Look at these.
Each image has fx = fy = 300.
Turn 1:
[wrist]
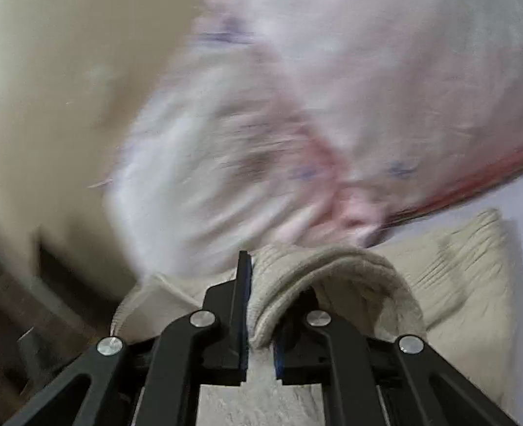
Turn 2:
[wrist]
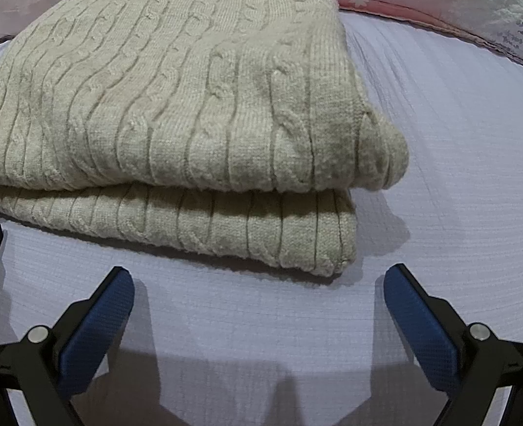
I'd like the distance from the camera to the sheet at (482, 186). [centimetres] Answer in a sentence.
The sheet at (482, 186) sits 13.8 centimeters from the camera.

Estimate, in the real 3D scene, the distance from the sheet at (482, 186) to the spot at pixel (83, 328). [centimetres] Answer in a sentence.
The distance of the sheet at (482, 186) from the spot at pixel (83, 328) is about 19.5 centimeters.

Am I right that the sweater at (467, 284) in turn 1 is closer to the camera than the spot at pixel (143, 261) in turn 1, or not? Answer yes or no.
Yes

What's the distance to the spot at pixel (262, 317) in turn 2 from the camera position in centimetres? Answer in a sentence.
The range from the camera to the spot at pixel (262, 317) in turn 2 is 10.6 centimeters.

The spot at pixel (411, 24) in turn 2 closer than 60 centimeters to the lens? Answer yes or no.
Yes

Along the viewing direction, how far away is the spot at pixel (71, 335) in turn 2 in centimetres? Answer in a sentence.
The spot at pixel (71, 335) in turn 2 has a depth from the camera of 6.7 centimeters.

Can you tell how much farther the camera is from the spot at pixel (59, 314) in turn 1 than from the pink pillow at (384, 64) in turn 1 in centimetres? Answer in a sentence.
Compared with the pink pillow at (384, 64) in turn 1, the spot at pixel (59, 314) in turn 1 is farther from the lens by 229.2 centimeters.

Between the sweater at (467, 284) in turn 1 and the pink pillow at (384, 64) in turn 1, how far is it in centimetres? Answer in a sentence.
The direct distance between the pink pillow at (384, 64) in turn 1 and the sweater at (467, 284) in turn 1 works out to 19.1 centimeters.

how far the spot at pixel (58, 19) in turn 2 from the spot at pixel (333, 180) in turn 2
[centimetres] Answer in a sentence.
distance from the spot at pixel (58, 19) in turn 2 to the spot at pixel (333, 180) in turn 2 is roughly 18.4 centimeters

